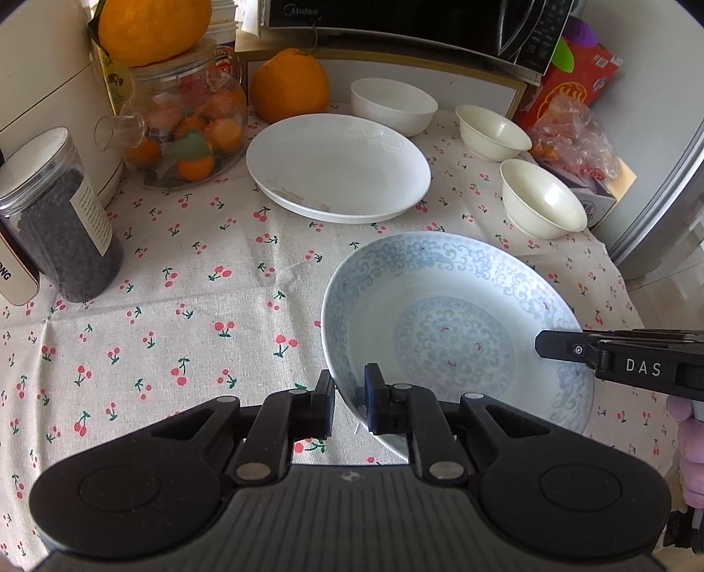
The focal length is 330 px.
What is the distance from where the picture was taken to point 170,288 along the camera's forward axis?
0.212 meters

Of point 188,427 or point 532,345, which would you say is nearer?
point 188,427

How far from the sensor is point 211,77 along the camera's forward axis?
224 millimetres

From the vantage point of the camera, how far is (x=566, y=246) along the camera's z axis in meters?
0.311

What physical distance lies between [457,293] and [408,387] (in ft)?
0.415

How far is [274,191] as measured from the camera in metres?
0.270

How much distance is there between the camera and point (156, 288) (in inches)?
8.29

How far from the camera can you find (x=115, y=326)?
18.9 cm

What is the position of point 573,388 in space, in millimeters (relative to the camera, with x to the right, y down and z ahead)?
(136, 54, 160)

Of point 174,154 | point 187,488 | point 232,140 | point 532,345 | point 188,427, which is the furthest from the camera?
point 232,140

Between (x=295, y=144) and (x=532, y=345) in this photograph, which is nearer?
(x=532, y=345)

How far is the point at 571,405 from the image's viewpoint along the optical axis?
0.502 ft

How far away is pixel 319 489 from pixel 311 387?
0.139m

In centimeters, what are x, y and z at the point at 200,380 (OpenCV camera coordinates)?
(-9.1, 5.0, 18.3)

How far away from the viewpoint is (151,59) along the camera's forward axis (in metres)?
0.164

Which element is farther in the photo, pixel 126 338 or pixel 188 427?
pixel 126 338

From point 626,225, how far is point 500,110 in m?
0.472

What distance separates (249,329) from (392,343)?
9.2 centimetres

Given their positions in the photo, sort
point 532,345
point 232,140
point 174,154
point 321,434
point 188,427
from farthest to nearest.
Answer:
point 232,140, point 174,154, point 532,345, point 321,434, point 188,427

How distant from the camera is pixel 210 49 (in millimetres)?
199

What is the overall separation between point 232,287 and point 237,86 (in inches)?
8.00

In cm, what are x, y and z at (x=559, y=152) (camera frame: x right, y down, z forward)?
(44.9, -31.3, 54.6)

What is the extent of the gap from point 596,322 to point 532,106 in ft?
1.875
